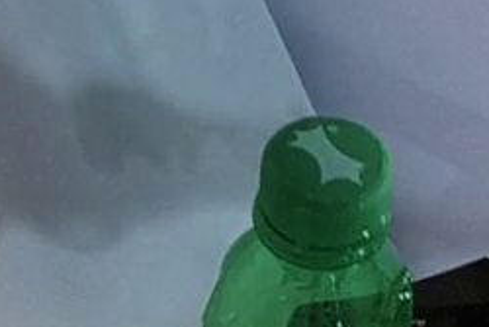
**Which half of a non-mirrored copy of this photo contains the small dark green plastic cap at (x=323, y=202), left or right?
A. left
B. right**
B. right

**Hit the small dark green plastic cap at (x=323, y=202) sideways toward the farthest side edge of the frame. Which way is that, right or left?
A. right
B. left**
B. left

